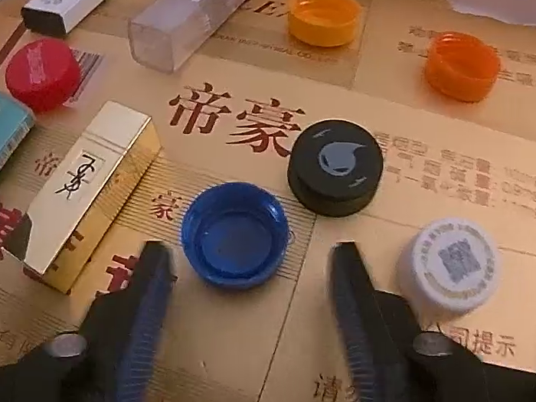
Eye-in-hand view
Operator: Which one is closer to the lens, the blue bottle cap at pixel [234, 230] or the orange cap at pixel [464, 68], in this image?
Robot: The blue bottle cap
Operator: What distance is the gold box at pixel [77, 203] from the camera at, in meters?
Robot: 0.129 meters
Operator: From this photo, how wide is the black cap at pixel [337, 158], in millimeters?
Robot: 28 millimeters
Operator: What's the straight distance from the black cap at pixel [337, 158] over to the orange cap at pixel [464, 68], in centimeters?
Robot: 7.5 centimeters
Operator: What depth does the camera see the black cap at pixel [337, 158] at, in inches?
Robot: 5.6 inches
